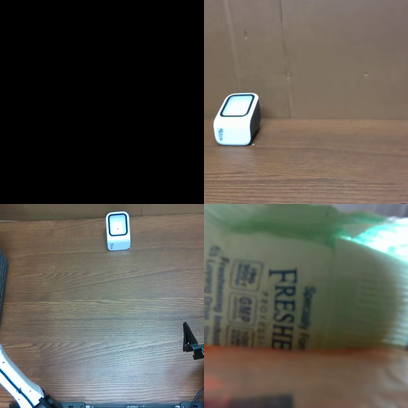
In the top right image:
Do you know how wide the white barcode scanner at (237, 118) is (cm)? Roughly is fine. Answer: 11 cm
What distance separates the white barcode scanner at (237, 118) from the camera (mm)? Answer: 525 mm
